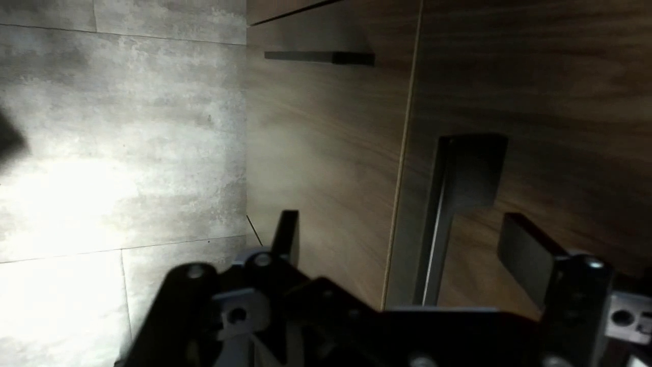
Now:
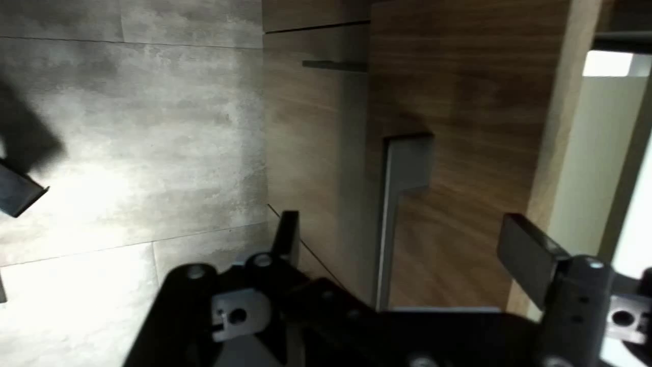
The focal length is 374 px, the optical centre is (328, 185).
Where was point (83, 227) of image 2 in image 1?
[45, 229]
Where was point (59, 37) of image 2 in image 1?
[25, 23]
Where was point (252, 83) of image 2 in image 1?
[239, 83]
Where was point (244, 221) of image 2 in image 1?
[225, 232]
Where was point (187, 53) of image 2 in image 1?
[167, 47]
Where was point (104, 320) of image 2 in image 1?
[66, 331]
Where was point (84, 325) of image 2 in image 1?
[44, 336]
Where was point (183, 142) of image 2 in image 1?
[159, 143]
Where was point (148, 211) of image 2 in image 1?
[118, 216]
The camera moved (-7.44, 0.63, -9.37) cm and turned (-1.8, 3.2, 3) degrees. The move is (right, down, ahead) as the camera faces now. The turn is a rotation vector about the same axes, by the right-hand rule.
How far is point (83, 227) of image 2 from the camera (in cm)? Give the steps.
Match in image 1: (45, 229)
Lens distortion: small
Corrected for the turn = (45, 229) rotated by (1.8, -3.2, -3) degrees = (14, 235)
Shift in x = 14 - 83 = -69 px
Pixels from centre = 14 - 328 = -314 px
Depth = (focal length · move right - pixels from centre · move ahead) / shift = (374 · (-7.44) - (-314) · (-9.37)) / (-69) = (-2782.56 - 2942.18) / (-69) = -5724.74 / (-69) = 83.0 cm
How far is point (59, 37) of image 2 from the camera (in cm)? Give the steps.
Match in image 1: (25, 23)
Lens distortion: small
Corrected for the turn = (25, 23) rotated by (1.8, -3.2, -3) degrees = (-25, 18)
Shift in x = -25 - 59 = -84 px
Pixels from centre = -25 - 328 = -353 px
Depth = (focal length · move right - pixels from centre · move ahead) / shift = (374 · (-7.44) - (-353) · (-9.37)) / (-84) = (-2782.56 - 3307.61) / (-84) = -6090.17 / (-84) = 72.5 cm
